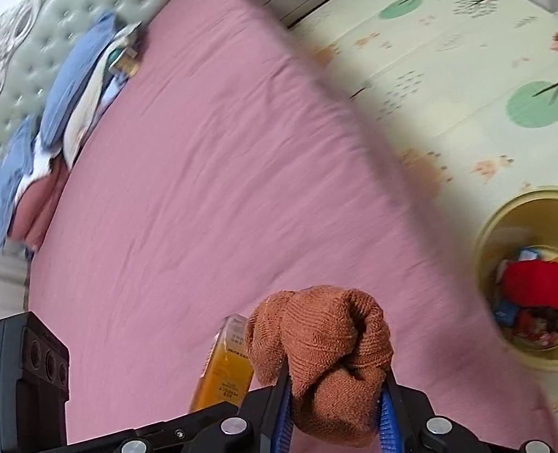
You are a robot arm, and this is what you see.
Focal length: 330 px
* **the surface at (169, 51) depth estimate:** 0.959 meters
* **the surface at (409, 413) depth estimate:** 0.077 meters
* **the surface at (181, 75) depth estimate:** 0.761 meters
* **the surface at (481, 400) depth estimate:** 0.189 meters
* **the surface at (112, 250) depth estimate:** 0.682 meters
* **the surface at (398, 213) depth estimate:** 0.303 meters
